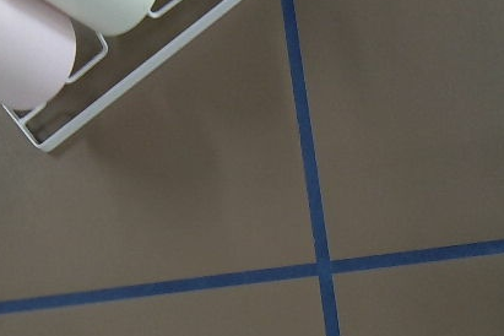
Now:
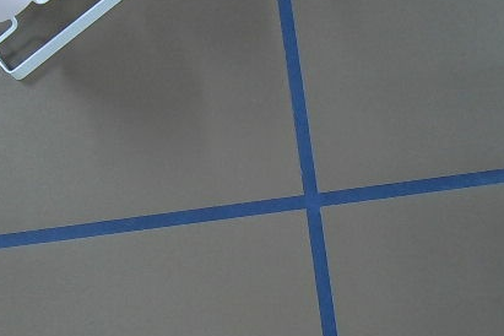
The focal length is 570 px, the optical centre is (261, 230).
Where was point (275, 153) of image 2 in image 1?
[288, 222]
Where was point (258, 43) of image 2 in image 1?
[272, 116]
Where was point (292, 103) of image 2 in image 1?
[305, 174]
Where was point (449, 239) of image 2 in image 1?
[458, 307]
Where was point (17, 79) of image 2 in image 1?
[45, 151]
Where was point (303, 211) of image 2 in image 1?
[315, 278]
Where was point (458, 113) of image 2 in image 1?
[466, 183]
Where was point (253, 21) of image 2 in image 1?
[267, 95]
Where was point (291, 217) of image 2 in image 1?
[303, 284]
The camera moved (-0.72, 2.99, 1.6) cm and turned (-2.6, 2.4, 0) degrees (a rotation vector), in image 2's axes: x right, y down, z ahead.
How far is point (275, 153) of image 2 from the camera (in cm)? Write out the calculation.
In image 1: (288, 222)
Lens distortion: small
With the camera's turn undone = (288, 222) rotated by (2.6, -2.4, 0) degrees = (264, 196)
Parallax in y = 196 − 153 = 43 px
Pixels from centre = 196 − 230 = -34 px
Depth = (focal length × move down − pixels from centre × move ahead) ÷ parallax = (570 × 2.99 − (-34) × 1.6) ÷ 43 = (1704.3 − (-54.4)) ÷ 43 = 1758.7 ÷ 43 = 40.9 cm
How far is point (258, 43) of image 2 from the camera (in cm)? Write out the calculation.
In image 1: (272, 116)
Lens distortion: small
With the camera's turn undone = (272, 116) rotated by (2.6, -2.4, 0) degrees = (248, 89)
Parallax in y = 89 − 43 = 46 px
Pixels from centre = 89 − 230 = -141 px
Depth = (focal length × move down − pixels from centre × move ahead) ÷ parallax = (570 × 2.99 − (-141) × 1.6) ÷ 46 = (1704.3 − (-225.6)) ÷ 46 = 1929.9 ÷ 46 = 42.0 cm
